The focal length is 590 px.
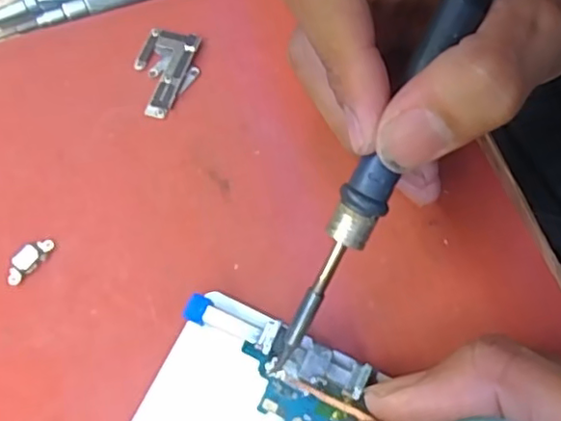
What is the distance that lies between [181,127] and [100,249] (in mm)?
49

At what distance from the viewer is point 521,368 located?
5.62 inches

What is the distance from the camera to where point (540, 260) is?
7.63 inches

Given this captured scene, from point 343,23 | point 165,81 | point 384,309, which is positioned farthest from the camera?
point 165,81

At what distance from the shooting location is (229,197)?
207 millimetres

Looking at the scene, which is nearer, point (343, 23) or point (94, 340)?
point (343, 23)

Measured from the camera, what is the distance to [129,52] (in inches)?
9.07

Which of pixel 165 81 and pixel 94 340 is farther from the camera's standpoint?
pixel 165 81

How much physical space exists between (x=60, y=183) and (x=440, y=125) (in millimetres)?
136

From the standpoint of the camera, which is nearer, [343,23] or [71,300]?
[343,23]

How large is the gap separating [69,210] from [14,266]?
0.023 m

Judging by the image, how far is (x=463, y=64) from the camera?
0.439 ft

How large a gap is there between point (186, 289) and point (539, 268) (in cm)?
11.4

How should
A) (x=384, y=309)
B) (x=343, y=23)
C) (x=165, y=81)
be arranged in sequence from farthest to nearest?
(x=165, y=81), (x=384, y=309), (x=343, y=23)

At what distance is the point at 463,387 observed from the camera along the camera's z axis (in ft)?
0.472

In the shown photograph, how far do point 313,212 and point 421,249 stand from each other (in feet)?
0.124

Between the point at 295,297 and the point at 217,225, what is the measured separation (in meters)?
0.036

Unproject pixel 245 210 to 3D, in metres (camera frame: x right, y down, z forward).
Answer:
(-0.011, -0.001, 0.205)

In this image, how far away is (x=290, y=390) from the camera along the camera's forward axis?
17.1 cm

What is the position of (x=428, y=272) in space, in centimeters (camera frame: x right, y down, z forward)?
(4.9, 1.9, 19.5)

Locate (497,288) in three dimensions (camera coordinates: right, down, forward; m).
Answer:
(0.070, 0.024, 0.191)

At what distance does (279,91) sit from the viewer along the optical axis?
21.9cm

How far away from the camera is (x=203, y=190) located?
20.9cm
